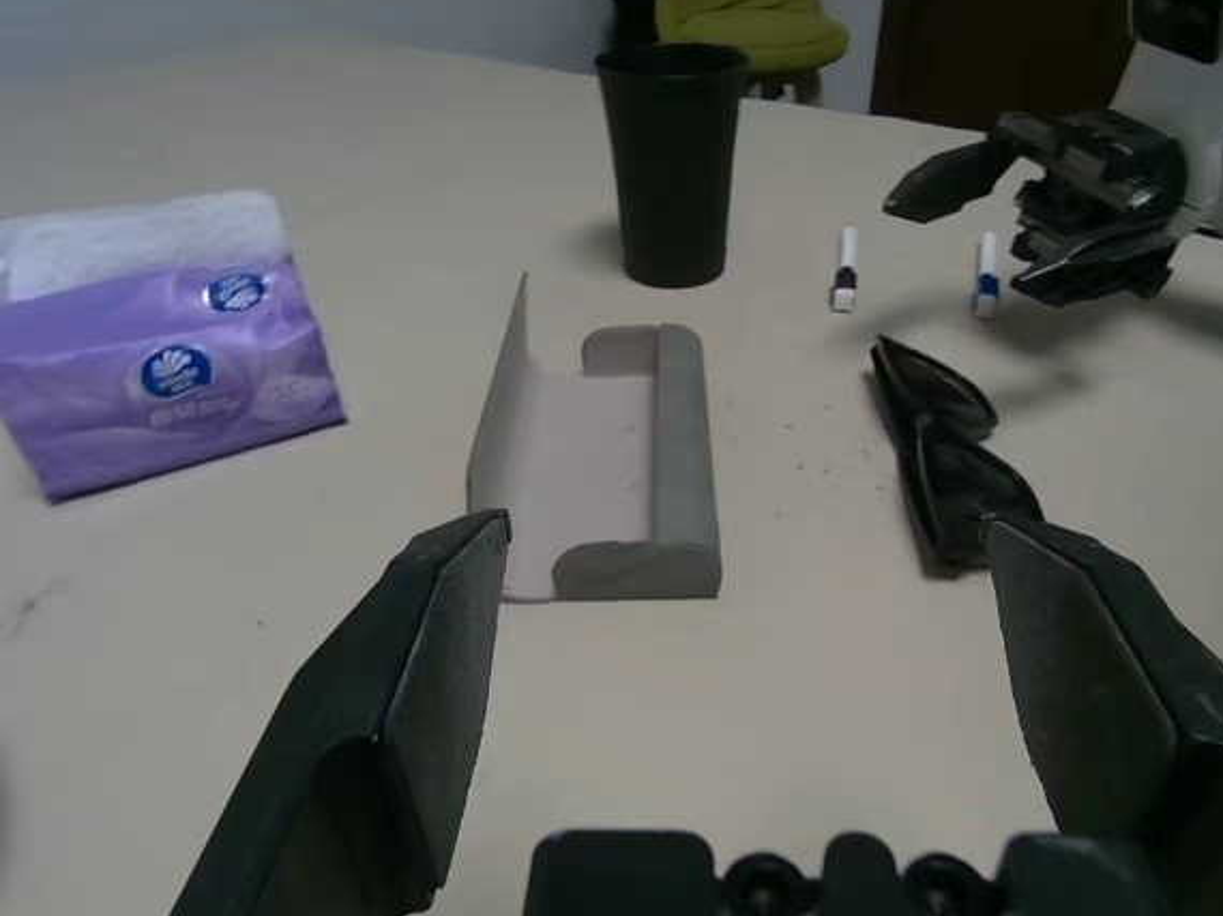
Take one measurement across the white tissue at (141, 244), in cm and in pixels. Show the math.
Actual size ~ 2.6 cm
Edge pixels: (136, 207), (145, 271)
Apparent size = sqrt((145 - 136)**2 + (271 - 207)**2) = 65 px
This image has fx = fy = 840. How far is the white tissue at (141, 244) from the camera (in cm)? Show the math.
Distance = focal length * actual size / apparent size = 840 * 2.6 / 65 = 33.6 cm
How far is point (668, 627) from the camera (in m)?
0.28
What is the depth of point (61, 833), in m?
0.22
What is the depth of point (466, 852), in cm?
21.9
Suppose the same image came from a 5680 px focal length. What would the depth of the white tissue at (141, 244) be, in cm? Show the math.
Distance = focal length * actual size / apparent size = 5680 * 2.6 / 65 = 227.2 cm
